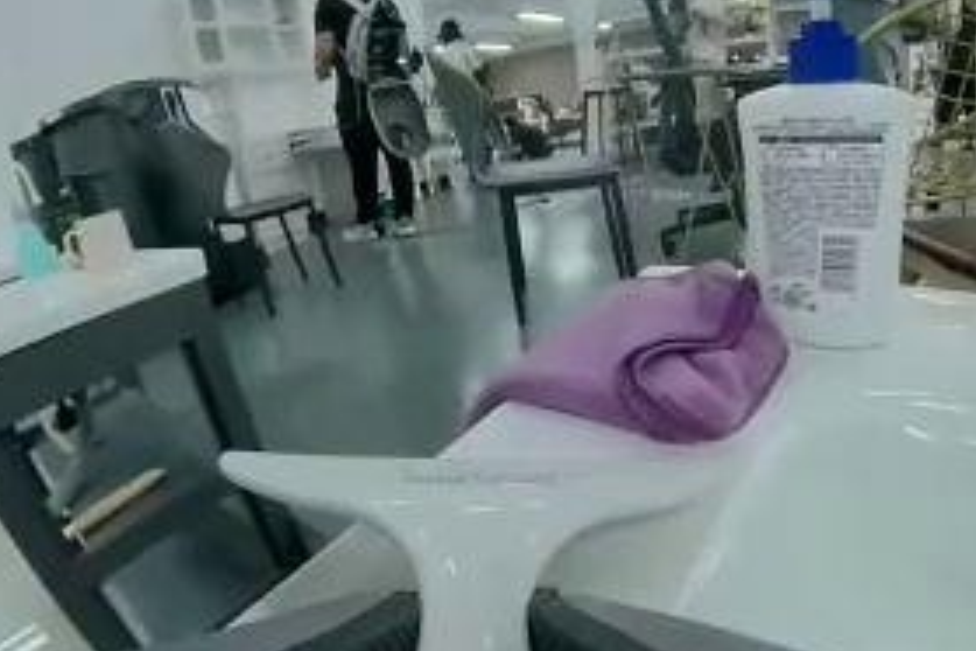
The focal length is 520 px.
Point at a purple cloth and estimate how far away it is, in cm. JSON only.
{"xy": [652, 369], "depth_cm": 19.1}
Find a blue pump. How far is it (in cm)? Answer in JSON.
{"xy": [823, 54], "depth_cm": 17.9}
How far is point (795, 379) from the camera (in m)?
0.200
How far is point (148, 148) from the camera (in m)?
1.881
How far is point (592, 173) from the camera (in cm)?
133.6
